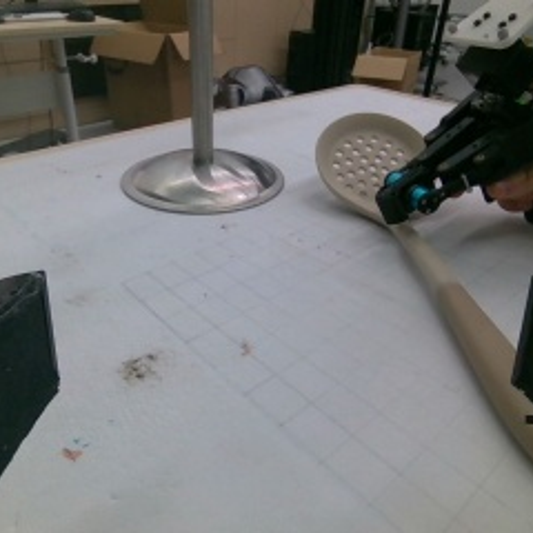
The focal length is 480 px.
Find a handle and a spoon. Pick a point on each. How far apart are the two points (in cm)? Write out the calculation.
Handle: at (489, 349), depth ≈ 23.8 cm
Spoon: at (367, 143), depth ≈ 42.3 cm
Difference across the image ≈ 15.0 cm
Depth difference = 42.3 − 23.8 = 18.5 cm
Total distance = √(difference across the image² + depth difference²) = √(15.0² + 18.5²) = 23.8 cm
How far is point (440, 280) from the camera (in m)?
0.290
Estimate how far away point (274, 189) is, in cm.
42.7
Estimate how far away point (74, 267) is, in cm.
32.2
